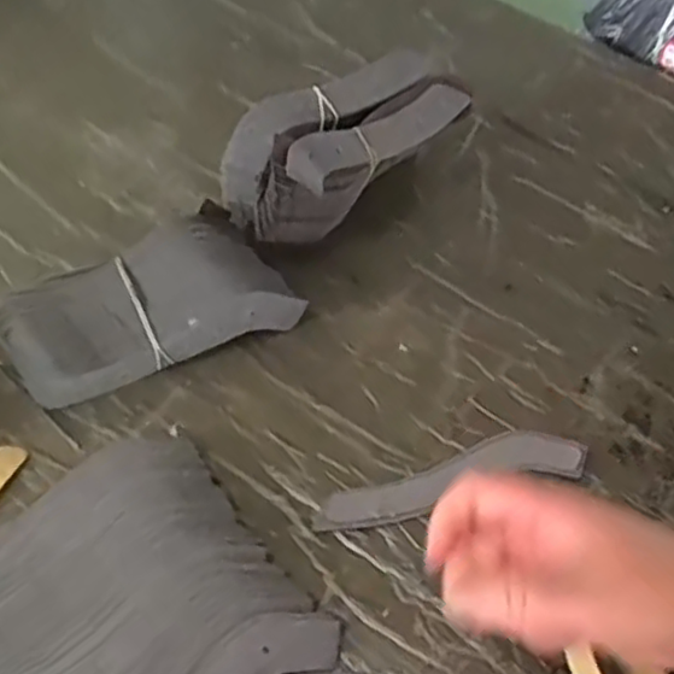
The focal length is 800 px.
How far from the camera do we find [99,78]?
683 mm

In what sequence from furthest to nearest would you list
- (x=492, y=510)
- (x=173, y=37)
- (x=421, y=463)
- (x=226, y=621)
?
1. (x=173, y=37)
2. (x=421, y=463)
3. (x=226, y=621)
4. (x=492, y=510)

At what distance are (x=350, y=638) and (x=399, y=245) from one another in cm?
28.1

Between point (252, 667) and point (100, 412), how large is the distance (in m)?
0.188

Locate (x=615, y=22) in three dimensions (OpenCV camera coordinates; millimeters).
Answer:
(246, -275, 735)

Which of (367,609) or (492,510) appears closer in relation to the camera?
(492,510)

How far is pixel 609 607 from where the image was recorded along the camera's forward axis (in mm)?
302

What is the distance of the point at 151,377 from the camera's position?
0.502 meters

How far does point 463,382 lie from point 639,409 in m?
0.108

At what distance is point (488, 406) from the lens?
19.26 inches

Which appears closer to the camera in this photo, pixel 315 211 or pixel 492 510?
pixel 492 510

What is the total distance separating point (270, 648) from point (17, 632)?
12.2cm

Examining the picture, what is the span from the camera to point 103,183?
0.611 metres

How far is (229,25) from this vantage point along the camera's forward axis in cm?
72.2

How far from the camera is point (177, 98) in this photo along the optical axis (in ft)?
2.190

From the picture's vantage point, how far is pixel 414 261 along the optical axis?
565 mm

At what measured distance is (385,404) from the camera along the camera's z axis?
1.612ft

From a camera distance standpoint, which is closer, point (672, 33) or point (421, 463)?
point (421, 463)

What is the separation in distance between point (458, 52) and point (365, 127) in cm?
22.2

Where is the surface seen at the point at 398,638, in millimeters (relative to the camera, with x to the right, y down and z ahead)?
(32, 155, 400)

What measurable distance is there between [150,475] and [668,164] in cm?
45.9

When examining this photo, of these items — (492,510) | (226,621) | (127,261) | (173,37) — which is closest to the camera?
(492,510)

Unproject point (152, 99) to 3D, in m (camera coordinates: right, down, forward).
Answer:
(-0.147, -0.187, 0.667)
